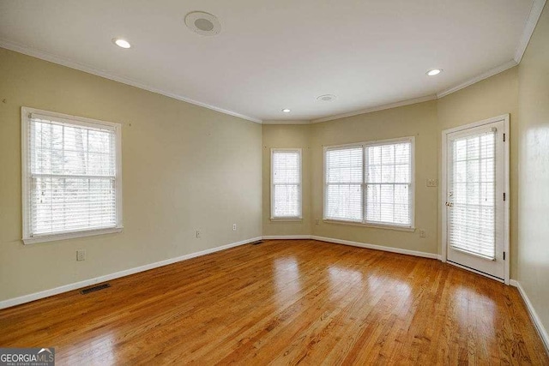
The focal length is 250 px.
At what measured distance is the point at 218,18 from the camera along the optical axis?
7.13ft

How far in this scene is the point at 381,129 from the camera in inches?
183

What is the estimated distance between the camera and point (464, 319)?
7.51 feet

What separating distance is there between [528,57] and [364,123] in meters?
2.52

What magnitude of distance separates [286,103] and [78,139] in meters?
3.11

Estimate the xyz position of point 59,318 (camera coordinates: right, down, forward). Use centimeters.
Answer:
(-202, 128, 232)

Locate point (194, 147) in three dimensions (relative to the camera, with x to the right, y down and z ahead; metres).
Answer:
(-1.39, -0.61, 4.28)

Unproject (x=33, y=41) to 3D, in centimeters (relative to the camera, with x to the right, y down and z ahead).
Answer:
(-246, -145, 252)

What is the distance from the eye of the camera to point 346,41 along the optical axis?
2529 mm

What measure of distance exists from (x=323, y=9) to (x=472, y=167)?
9.84 feet

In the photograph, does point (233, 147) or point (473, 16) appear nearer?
point (473, 16)

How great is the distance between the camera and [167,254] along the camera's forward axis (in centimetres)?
389

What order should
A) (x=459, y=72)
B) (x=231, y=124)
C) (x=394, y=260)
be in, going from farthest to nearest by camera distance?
(x=231, y=124) → (x=394, y=260) → (x=459, y=72)

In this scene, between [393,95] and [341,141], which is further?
[341,141]

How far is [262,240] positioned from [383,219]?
2530mm

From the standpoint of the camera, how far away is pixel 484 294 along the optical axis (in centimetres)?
279

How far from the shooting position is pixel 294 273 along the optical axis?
346 centimetres

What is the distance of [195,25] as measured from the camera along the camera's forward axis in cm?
226

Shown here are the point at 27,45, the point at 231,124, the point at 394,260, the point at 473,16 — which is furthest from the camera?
the point at 231,124

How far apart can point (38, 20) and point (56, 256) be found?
2.42 meters

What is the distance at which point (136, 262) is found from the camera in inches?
139

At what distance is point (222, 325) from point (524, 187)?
343 cm
